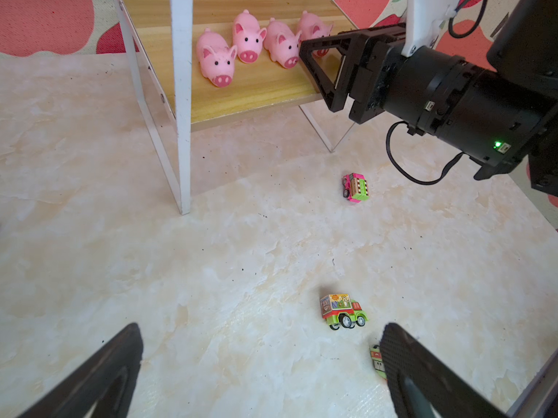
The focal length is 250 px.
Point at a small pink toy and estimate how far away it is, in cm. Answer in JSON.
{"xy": [215, 55], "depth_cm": 21.4}
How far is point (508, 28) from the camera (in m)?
0.154
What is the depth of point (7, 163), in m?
0.311
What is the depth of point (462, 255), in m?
0.423
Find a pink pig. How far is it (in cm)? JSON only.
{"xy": [281, 41], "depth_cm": 25.1}
